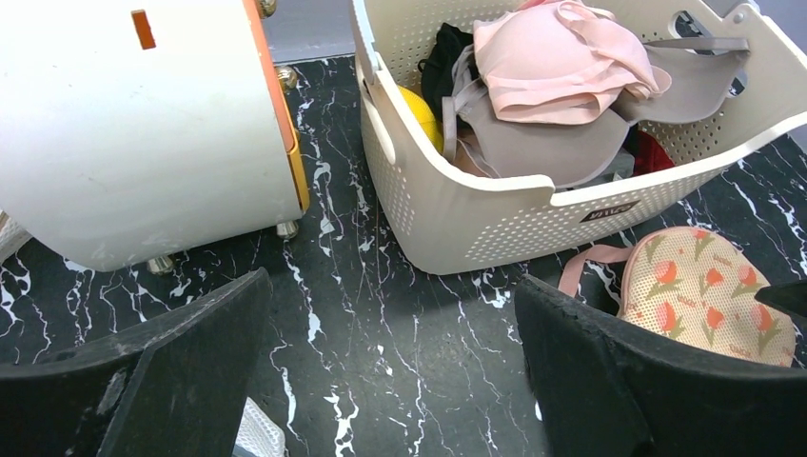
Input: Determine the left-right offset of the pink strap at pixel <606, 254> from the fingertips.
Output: 9.3 inches right
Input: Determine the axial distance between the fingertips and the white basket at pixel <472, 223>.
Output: around 5.0 inches
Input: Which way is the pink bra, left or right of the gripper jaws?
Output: right
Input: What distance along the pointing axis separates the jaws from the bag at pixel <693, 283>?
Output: around 5.6 inches
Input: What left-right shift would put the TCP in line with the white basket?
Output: 2.3 inches right
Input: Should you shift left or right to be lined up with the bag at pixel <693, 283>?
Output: right
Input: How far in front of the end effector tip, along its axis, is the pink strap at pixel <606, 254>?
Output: around 7.7 inches
